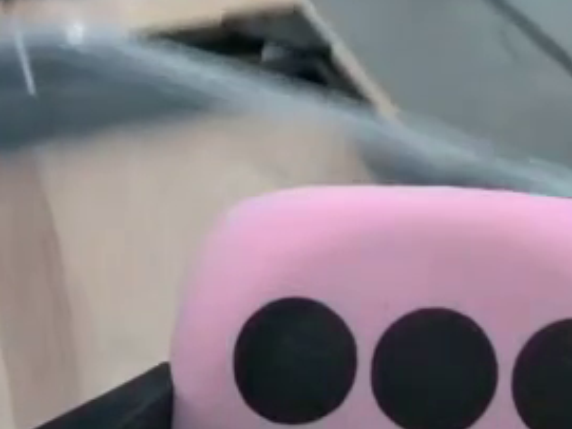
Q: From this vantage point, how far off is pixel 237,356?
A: 93 mm
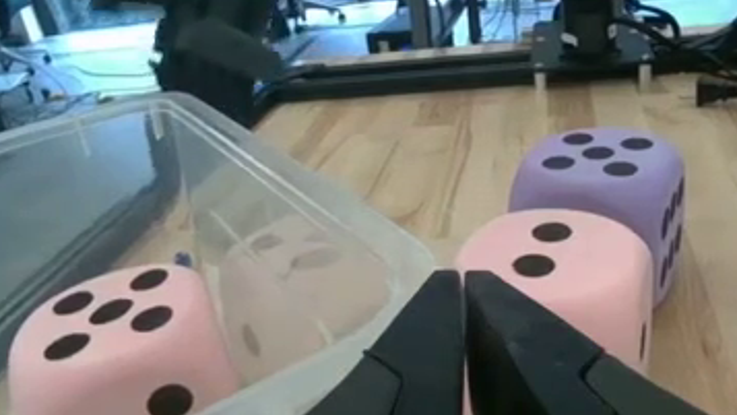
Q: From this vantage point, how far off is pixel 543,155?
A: 362 mm
